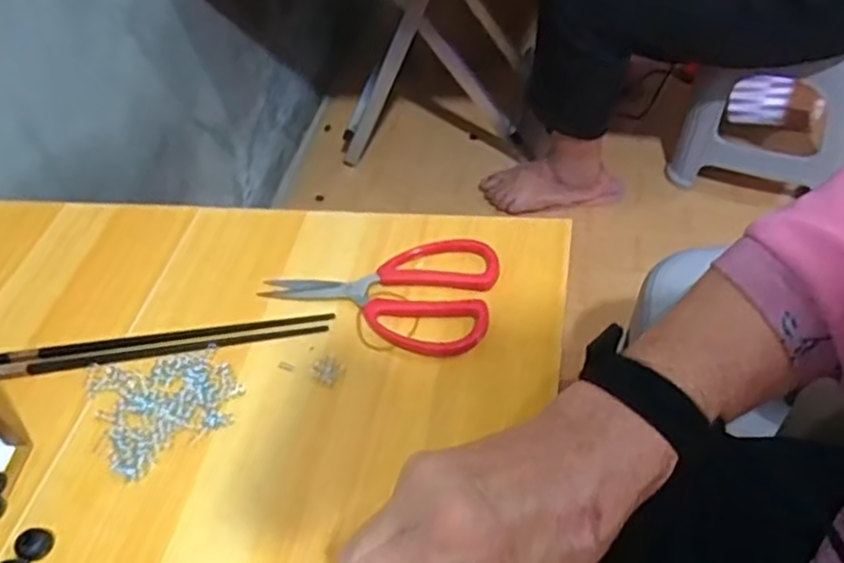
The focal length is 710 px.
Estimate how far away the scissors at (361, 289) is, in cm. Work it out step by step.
Edges: (263, 295), (487, 243)
True size across the view: about 16.1 cm
Apparent size = sqrt((487 - 263)^2 + (295 - 243)^2) = 230 px
Depth = focal length * true size / apparent size = 710 * 16.1 / 230 = 49.7 cm
